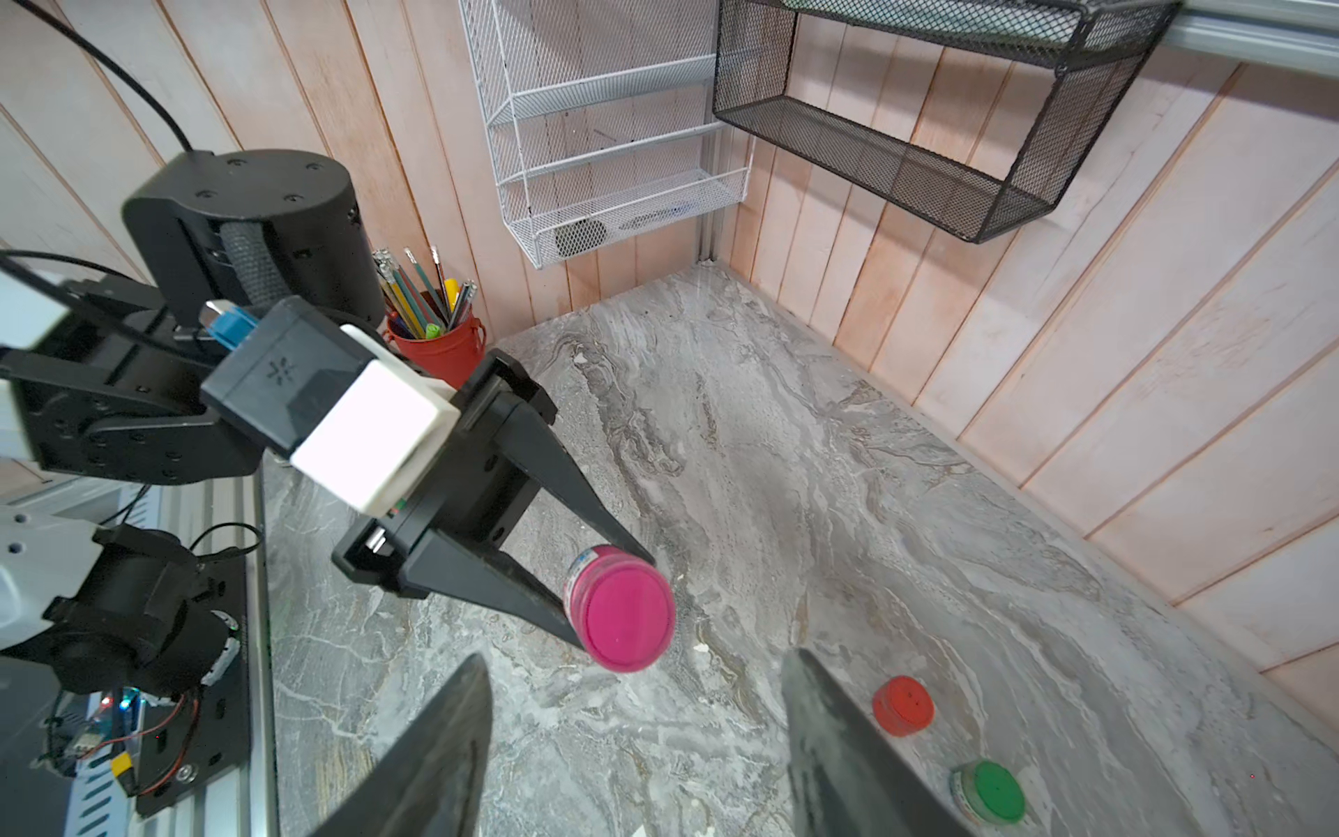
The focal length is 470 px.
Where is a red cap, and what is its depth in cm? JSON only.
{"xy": [904, 707], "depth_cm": 35.1}
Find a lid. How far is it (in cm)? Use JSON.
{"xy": [997, 786], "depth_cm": 31.9}
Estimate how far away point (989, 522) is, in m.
0.48
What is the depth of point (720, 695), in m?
0.39
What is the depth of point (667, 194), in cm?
63.0
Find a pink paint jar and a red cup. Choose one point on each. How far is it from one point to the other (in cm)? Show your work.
Pink paint jar: pixel (616, 594), depth ≈ 15.2 cm
Red cup: pixel (453, 347), depth ≈ 54.0 cm
Difference across the image ≈ 24.4 cm
Depth difference = 54.0 − 15.2 = 38.8 cm
Distance = √(difference across the image² + depth difference²) = √(24.4² + 38.8²) = 45.8 cm
